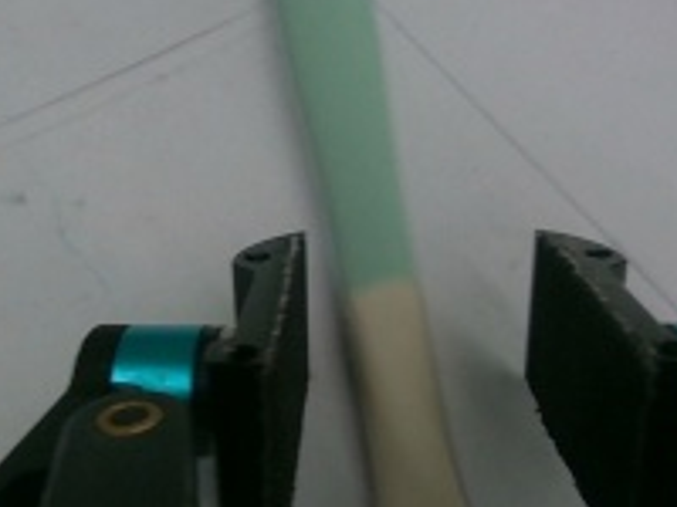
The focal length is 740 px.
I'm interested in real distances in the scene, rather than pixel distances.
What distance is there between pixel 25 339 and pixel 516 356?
7.2cm

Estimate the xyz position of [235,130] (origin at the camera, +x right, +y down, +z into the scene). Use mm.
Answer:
(-18, -21, 128)

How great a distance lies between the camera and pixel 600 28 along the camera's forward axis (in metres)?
0.142

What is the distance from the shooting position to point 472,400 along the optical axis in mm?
104

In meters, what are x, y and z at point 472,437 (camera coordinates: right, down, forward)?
(0.019, 0.026, 0.102)

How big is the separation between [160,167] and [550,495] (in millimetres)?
79

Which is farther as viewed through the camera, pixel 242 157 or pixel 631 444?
pixel 242 157

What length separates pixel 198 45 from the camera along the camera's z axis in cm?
13.8

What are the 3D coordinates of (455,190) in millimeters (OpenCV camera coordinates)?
(19, -10, 122)

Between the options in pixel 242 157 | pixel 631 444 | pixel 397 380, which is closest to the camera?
pixel 631 444

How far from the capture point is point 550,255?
0.084 metres

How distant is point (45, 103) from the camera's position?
0.426ft

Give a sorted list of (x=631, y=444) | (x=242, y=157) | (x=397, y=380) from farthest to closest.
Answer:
(x=242, y=157) > (x=397, y=380) > (x=631, y=444)

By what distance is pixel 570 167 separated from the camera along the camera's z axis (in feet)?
0.411

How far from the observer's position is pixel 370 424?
10.2 centimetres

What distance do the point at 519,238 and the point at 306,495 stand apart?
0.052 metres

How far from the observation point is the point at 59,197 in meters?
0.120

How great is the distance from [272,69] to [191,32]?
0.018m

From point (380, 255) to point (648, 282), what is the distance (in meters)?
0.042

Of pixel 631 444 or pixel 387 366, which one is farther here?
pixel 387 366

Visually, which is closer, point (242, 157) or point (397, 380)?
point (397, 380)

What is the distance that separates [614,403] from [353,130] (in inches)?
2.77

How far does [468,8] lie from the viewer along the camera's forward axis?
144 mm
